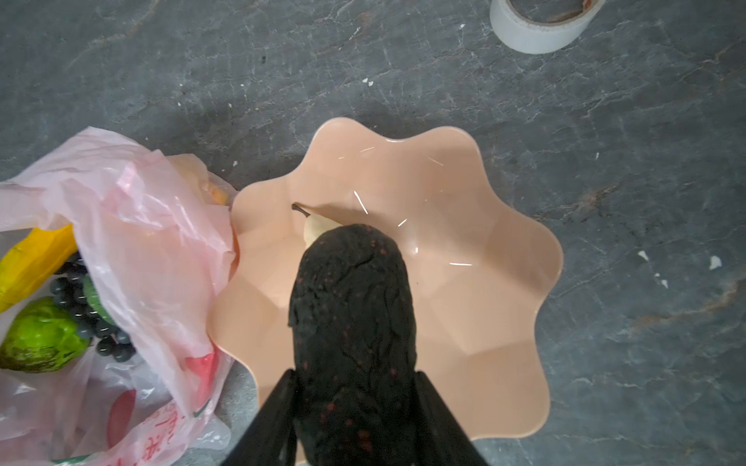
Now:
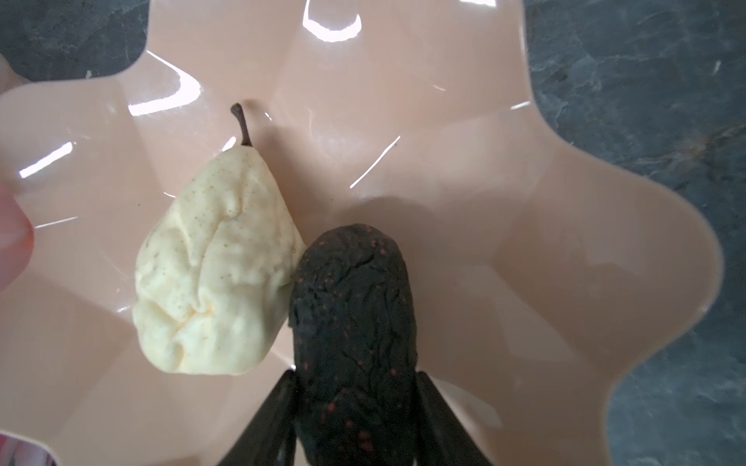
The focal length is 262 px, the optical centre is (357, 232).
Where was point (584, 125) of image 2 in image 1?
[528, 188]
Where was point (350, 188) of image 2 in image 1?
[400, 226]
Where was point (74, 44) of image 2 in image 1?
[225, 146]
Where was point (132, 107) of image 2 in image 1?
[290, 191]
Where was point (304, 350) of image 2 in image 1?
on the gripper
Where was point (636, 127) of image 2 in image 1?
[557, 188]
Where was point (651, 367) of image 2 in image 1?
[579, 324]
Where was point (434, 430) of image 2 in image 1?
on the gripper
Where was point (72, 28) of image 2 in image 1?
[224, 136]
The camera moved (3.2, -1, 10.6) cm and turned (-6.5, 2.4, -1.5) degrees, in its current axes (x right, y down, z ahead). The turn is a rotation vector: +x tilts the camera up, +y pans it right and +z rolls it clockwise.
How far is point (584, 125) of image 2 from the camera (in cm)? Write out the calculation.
Match in image 1: (528, 188)
Lens distortion: small
With the camera's turn undone = (528, 188) rotated by (6.5, -2.4, 1.5) degrees = (518, 163)
Parallax in x = 518 - 584 = -66 px
Pixels from centre = 518 - 357 = 161 px
Depth = (focal length · move right - pixels from centre · move ahead) / parallax = (262 · 3.2 - 161 · 10.6) / (-66) = (838.4 - 1706.6) / (-66) = -868.2 / (-66) = 13.2 cm
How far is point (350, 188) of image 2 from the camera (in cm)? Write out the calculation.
Match in image 1: (400, 226)
Lens distortion: small
With the camera's turn undone = (400, 226) rotated by (6.5, -2.4, 1.5) degrees = (390, 197)
Parallax in x = 390 - 350 = 40 px
Pixels from centre = 390 - 357 = 33 px
Depth = (focal length · move right - pixels from centre · move ahead) / parallax = (262 · 3.2 - 33 · 10.6) / 40 = (838.4 - 349.8) / 40 = 488.6 / 40 = 12.2 cm
